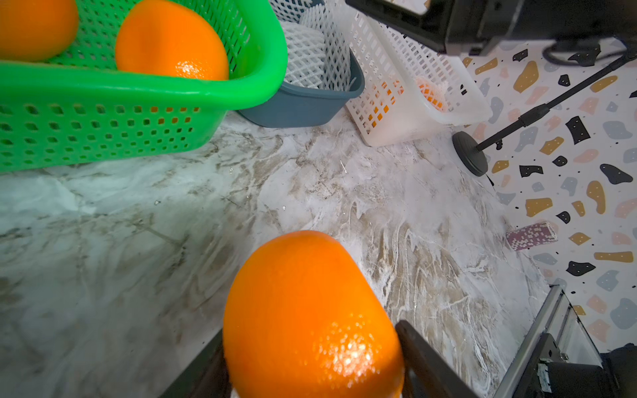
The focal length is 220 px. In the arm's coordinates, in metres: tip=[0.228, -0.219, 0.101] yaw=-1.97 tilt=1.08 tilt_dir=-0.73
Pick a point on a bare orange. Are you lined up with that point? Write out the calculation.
Bare orange: at (310, 302)
Spot straight below the gripper: (315, 333)
Gap right in the image: about -0.017 m
Gap up in the image: about 0.007 m
Image right, in the arm's axes = (cos(yaw), sin(yaw)) = (cos(-1.97), sin(-1.97)) = (-0.389, -0.921)
Image up, in the arm's axes = (-sin(yaw), cos(yaw)) = (0.921, -0.389)
Move = gap right * image right + gap up * image up = -0.017 * (-0.389, -0.921) + 0.007 * (0.921, -0.389) = (0.013, 0.013) m
Target = tip + move = (0.228, -0.219) + (0.013, 0.013) = (0.241, -0.206) m
Length of the move = sqrt(0.013^2 + 0.013^2) = 0.018 m
Lined up (within 0.02 m)? 0.018 < 0.02, so yes
